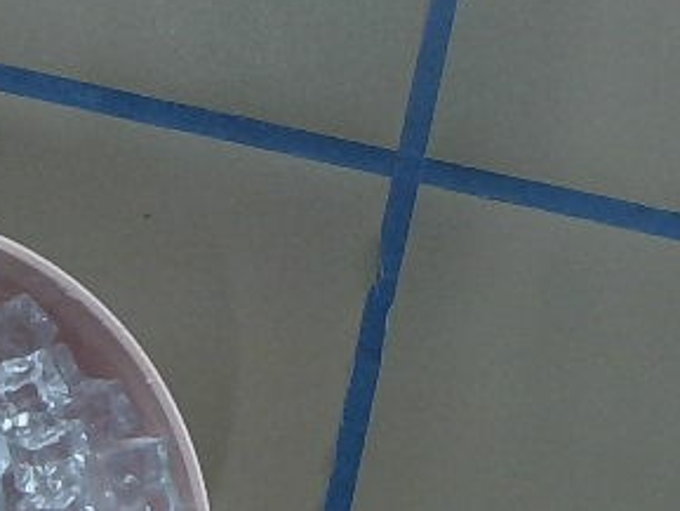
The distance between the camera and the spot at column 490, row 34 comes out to 41.2 cm.
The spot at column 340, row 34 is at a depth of 40.6 cm.
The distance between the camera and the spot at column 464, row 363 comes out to 40.3 cm.
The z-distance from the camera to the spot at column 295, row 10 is 40.4 cm.
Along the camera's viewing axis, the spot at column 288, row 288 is 39.8 cm out.
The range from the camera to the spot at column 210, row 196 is 39.6 cm.
